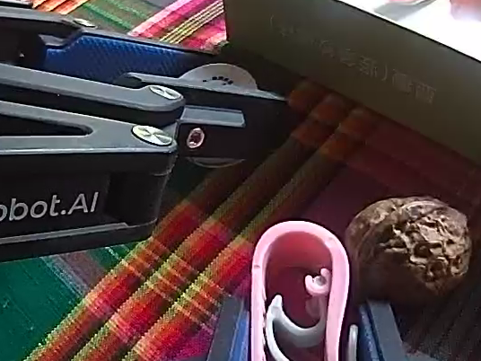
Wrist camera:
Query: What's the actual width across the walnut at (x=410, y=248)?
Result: 2.8 cm.
